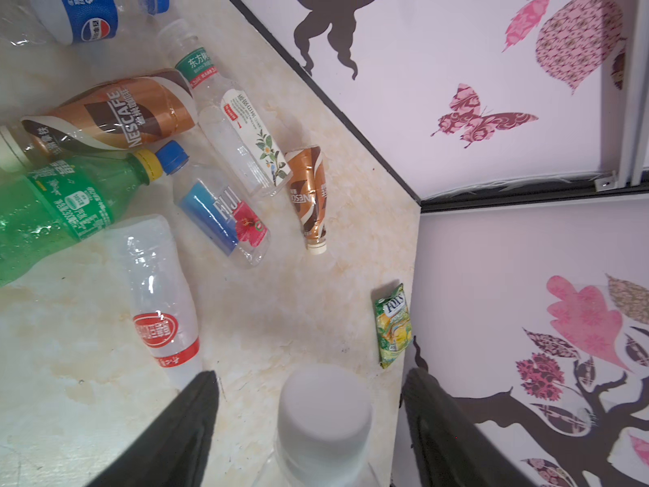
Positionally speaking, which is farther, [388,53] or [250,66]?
[388,53]

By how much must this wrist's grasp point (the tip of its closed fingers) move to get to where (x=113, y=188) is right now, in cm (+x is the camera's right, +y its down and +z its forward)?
(-18.0, -9.3, 13.2)

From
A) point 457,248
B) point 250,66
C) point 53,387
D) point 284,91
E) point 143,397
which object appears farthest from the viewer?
point 457,248

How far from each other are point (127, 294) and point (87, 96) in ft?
0.585

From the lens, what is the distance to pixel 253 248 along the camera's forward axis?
0.333 meters

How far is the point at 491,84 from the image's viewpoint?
49.2cm

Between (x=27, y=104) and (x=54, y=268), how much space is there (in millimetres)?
137

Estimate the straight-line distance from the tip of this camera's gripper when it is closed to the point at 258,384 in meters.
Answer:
0.350

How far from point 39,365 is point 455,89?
68.4 cm

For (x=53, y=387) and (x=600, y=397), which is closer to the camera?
(x=53, y=387)

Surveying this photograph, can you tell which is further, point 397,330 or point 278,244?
point 397,330

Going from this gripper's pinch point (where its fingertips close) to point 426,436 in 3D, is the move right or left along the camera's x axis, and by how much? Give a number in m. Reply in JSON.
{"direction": "right", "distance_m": 0.036}

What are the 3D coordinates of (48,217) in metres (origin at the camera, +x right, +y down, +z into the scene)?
(-0.209, -0.018, 0.192)

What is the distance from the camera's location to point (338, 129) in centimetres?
54.8

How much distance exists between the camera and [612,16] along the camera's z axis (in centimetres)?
36.3

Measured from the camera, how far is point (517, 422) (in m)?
0.619

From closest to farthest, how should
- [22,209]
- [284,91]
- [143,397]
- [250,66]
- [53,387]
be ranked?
[22,209] < [53,387] < [143,397] < [250,66] < [284,91]

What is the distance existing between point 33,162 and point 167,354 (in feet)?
0.631

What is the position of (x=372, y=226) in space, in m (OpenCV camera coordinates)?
(0.110, -0.038, 0.638)

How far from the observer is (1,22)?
7.29 inches

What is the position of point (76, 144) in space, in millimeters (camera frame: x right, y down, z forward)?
(-215, -80, 219)

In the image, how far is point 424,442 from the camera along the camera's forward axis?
0.279ft

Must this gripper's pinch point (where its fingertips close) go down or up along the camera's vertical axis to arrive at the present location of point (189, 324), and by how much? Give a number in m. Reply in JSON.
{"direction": "down", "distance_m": 0.033}

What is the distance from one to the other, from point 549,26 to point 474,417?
72.0 centimetres

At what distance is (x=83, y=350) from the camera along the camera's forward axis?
25.2cm

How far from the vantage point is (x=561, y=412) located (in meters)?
0.583

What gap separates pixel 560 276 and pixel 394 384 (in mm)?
442
